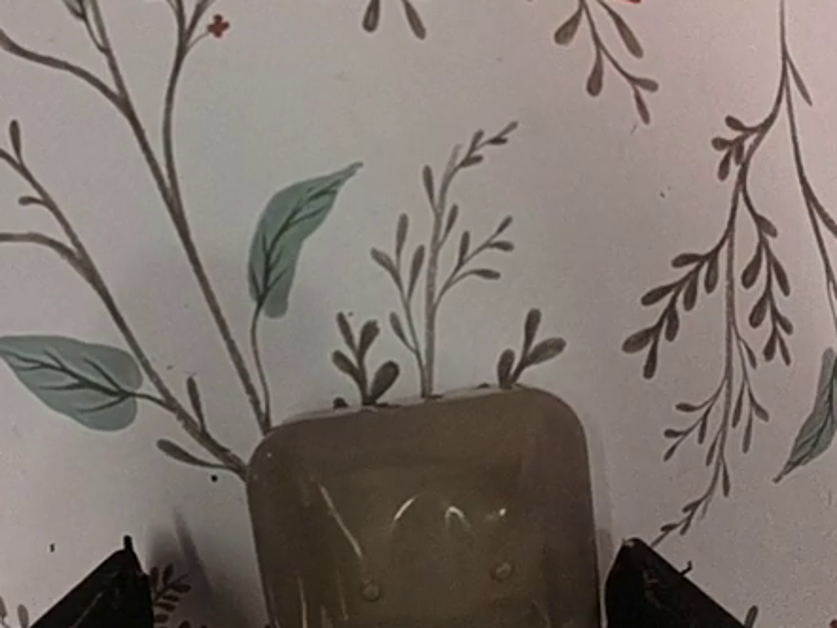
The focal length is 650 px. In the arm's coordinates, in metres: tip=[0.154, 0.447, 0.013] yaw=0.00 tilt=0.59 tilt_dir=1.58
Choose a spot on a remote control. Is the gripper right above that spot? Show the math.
Remote control: pixel (423, 487)
Where the gripper would land: (376, 583)
Offset right in the image ≈ 0.006 m
Offset up in the image ≈ 0.020 m
Image right, in the arm's axes = (cos(yaw), sin(yaw)) = (cos(0.00), sin(0.00)) = (1.000, 0.000)
Image up, in the arm's axes = (-sin(yaw), cos(yaw)) = (0.000, 1.000)
Move = offset right · image right + offset up · image up = 0.006 · (1.000, 0.000) + 0.020 · (0.000, 1.000) = (0.006, 0.020) m
New position = tip + move = (0.154, 0.447) + (0.006, 0.020) = (0.160, 0.467) m
Length of the move = √(0.006² + 0.020²) = 0.021 m
Lined up (within 0.02 m)? 0.021 ≥ 0.02, so no
